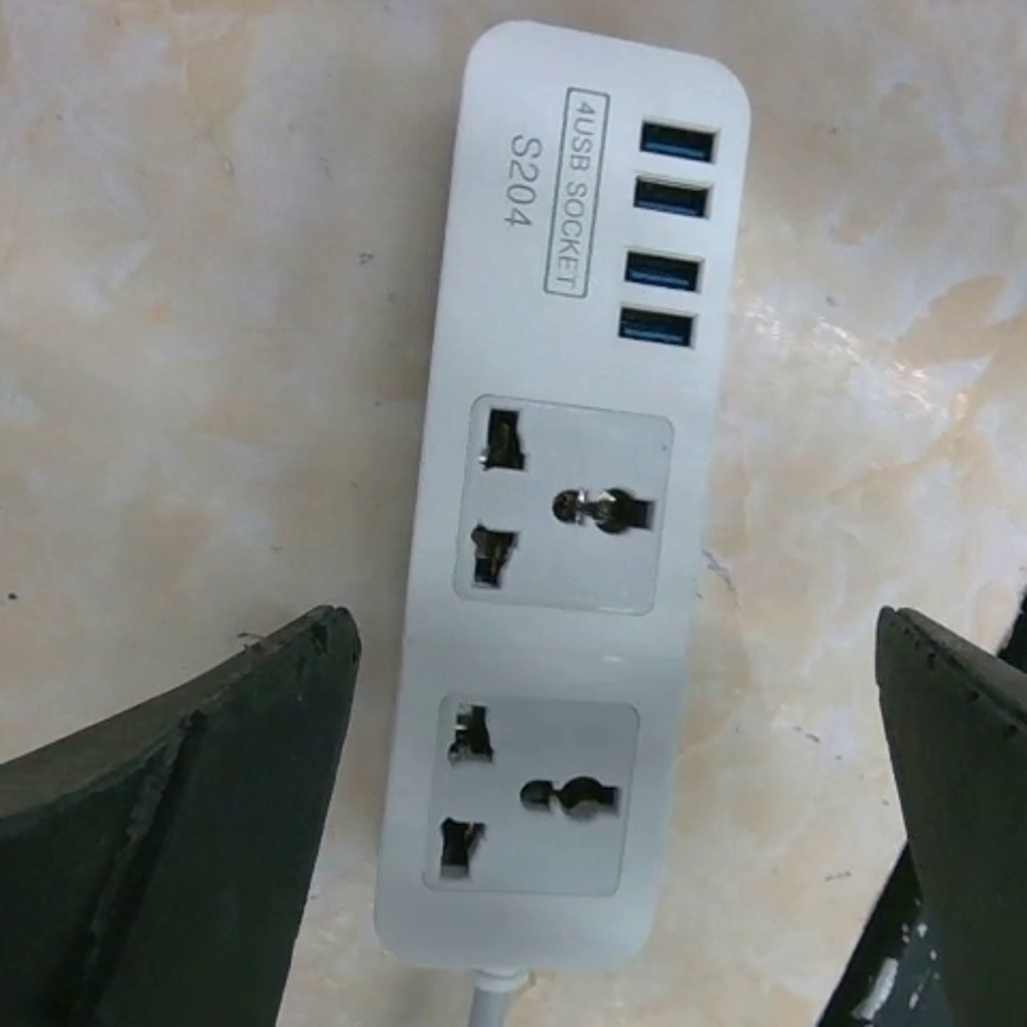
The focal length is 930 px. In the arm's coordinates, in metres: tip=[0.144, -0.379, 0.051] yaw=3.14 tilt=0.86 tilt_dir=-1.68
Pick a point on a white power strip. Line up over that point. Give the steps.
White power strip: pixel (570, 493)
Going straight down, the gripper lands at: (608, 627)
Offset right in the picture ≈ -0.006 m
Offset up in the picture ≈ 0.023 m
Picture right, in the arm's axes = (cos(yaw), sin(yaw)) = (cos(3.14), sin(3.14)) = (-1.000, 0.002)
Picture up, in the arm's axes = (-sin(yaw), cos(yaw)) = (-0.002, -1.000)
Move = offset right × picture right + offset up × picture up = -0.006 × (-1.000, 0.002) + 0.023 × (-0.002, -1.000) = (0.006, -0.023) m
Goal = tip + move = (0.144, -0.379) + (0.006, -0.023) = (0.150, -0.402) m
Distance to move = √(0.006² + (-0.023)²) = 0.024 m
Lined up already (within 0.02 m)? 0.024 ≥ 0.02, so no
